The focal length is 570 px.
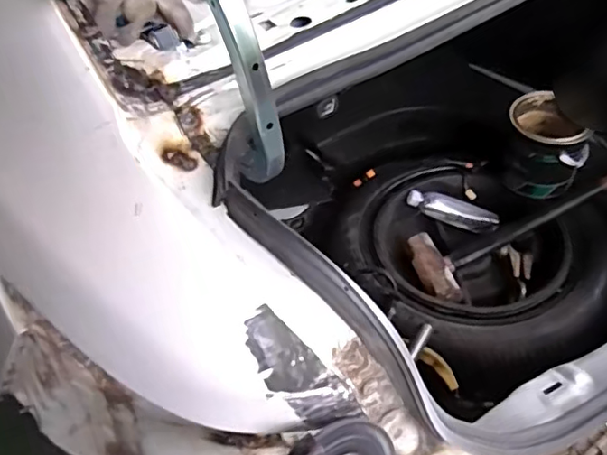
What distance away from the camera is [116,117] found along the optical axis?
1.740ft

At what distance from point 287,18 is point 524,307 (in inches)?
26.77

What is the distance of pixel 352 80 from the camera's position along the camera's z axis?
1.894 ft

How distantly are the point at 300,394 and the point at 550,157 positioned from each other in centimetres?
89.8

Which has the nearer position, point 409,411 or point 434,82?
point 409,411

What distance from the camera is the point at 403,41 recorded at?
0.58m

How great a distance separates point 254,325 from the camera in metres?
0.41

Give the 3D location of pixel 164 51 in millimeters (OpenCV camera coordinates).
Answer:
(-141, -179, 579)

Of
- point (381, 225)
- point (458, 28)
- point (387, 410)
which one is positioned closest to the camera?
point (387, 410)

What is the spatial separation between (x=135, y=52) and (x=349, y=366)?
378 millimetres

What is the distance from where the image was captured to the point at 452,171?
49.85 inches

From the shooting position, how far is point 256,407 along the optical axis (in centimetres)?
40.0

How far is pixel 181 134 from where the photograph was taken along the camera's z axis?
546 millimetres

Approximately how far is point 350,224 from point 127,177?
0.73 m

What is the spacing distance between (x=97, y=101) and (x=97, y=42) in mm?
82

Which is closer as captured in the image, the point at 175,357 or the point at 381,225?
the point at 175,357

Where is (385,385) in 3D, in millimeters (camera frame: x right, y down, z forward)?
(72, 138, 499)

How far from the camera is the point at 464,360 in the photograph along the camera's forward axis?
94.4 cm

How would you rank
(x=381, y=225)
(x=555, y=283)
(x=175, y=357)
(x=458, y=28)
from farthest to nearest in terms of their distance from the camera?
(x=381, y=225), (x=555, y=283), (x=458, y=28), (x=175, y=357)

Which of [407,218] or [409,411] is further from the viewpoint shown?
[407,218]

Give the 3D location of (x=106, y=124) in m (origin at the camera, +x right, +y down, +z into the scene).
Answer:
(-0.182, -0.095, 0.527)

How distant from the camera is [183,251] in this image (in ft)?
1.55

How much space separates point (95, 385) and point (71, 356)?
41mm
